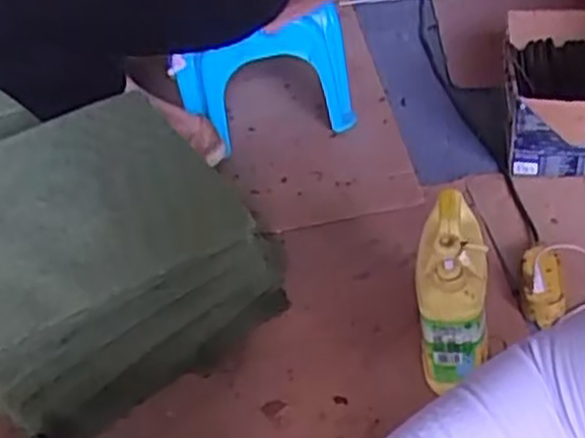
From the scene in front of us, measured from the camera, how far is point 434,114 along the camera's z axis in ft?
4.618

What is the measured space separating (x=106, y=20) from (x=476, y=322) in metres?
0.645

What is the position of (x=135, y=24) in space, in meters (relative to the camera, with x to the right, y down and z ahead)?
(-0.208, -0.263, 1.164)

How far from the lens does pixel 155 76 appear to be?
128.4cm

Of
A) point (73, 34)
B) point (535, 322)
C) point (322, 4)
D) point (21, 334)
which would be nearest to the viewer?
point (21, 334)

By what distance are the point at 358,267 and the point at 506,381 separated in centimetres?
80.5

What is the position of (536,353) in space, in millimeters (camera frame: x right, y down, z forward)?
(103, 57, 325)

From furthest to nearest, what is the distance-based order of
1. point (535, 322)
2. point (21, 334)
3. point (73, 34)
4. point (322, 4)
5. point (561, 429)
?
point (322, 4) → point (73, 34) → point (535, 322) → point (21, 334) → point (561, 429)

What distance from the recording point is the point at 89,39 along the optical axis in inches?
44.77

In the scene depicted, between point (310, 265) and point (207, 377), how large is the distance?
22.0 cm

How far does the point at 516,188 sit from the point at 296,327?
0.401 meters

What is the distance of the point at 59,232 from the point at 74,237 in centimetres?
1.7

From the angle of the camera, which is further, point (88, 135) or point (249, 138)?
point (249, 138)

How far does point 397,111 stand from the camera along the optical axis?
142.0 centimetres

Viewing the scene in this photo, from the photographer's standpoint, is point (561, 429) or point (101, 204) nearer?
point (561, 429)

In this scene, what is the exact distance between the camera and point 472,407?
313 mm

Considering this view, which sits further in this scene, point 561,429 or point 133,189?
point 133,189

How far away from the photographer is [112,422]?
0.999 m

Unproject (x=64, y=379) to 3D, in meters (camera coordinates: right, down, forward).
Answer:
(-0.251, 0.182, 0.931)

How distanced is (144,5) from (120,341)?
1.523 feet

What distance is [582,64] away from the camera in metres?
1.324

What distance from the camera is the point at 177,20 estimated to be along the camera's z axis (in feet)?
3.837

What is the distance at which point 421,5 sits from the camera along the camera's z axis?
163.3 centimetres
